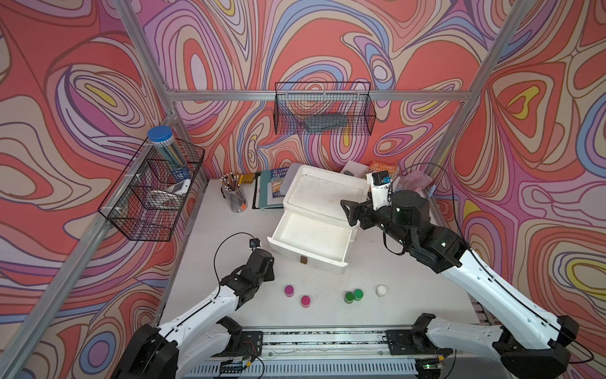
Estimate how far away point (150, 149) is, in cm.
78.0
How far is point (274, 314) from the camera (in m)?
0.81
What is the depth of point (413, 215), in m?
0.46
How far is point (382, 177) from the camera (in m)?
0.54
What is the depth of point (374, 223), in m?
0.57
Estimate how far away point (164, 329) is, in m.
0.45
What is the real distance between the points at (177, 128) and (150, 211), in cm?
41.3
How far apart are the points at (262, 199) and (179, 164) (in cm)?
40.5
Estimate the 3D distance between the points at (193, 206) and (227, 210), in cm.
16.2
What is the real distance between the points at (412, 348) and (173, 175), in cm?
98.2
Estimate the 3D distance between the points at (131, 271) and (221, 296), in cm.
40.7
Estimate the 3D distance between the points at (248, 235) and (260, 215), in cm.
32.8
